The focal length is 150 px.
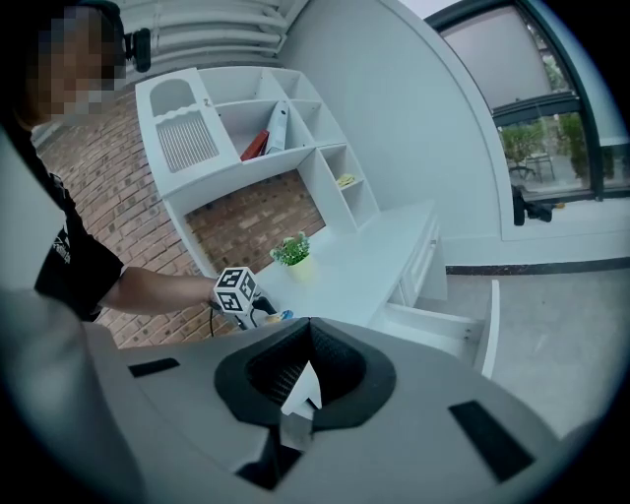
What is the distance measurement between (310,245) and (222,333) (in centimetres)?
69.7

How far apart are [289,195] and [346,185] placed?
369mm

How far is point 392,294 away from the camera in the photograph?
40.5cm

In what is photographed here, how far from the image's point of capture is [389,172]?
99.2 centimetres

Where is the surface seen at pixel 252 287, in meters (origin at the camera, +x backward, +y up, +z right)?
(-0.326, -0.095, -0.138)

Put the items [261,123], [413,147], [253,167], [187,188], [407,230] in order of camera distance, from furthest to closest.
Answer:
[413,147] → [261,123] → [253,167] → [407,230] → [187,188]

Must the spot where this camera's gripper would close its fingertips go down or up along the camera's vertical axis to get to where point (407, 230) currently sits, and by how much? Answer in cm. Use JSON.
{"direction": "up", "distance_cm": 11.7}

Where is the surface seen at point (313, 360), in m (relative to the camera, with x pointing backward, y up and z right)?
(-0.095, -0.085, 0.001)

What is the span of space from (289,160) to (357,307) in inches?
29.16

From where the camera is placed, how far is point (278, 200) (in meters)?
0.89

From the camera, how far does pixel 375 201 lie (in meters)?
0.92

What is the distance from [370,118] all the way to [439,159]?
563 millimetres

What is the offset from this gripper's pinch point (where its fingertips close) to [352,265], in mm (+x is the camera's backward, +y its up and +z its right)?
(-400, -11, 151)

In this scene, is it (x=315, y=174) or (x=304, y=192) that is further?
(x=304, y=192)

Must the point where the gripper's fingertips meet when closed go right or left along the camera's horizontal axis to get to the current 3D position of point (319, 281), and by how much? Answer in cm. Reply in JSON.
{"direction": "right", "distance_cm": 3.4}

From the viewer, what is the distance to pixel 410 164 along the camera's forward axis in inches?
33.42

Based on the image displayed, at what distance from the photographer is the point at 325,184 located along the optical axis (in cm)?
78.4

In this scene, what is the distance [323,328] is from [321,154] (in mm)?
810

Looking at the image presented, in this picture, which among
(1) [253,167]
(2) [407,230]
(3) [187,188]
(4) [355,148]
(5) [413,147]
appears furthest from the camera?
(4) [355,148]

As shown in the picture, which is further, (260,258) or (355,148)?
(355,148)

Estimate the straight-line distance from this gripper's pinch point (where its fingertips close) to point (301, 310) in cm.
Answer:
33.1

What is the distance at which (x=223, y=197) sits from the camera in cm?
71.3

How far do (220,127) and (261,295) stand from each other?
2.068 feet

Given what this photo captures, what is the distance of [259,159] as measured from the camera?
0.53 meters

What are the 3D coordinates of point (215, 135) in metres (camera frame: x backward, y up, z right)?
(-0.415, 0.415, -0.358)

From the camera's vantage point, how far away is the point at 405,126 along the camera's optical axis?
72.7 cm

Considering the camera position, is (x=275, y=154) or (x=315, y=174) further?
(x=315, y=174)
